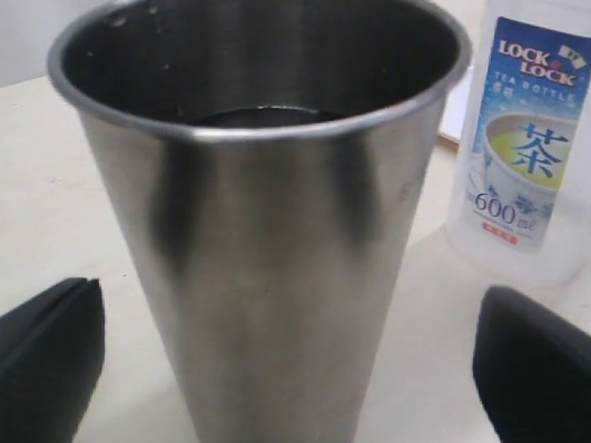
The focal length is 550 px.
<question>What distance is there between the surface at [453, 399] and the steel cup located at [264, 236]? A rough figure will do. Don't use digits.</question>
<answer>Five inches.</answer>
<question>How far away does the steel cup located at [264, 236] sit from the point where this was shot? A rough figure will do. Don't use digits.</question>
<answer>Four inches.</answer>
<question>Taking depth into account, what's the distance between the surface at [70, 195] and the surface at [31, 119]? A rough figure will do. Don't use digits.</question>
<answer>Four inches.</answer>
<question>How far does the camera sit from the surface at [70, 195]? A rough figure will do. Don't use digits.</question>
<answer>Twelve inches.</answer>
